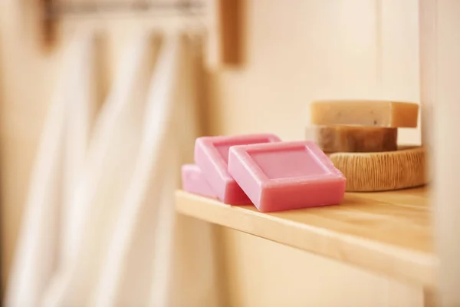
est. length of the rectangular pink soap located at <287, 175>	8.4 centimeters
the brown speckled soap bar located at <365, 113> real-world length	8.3 centimeters
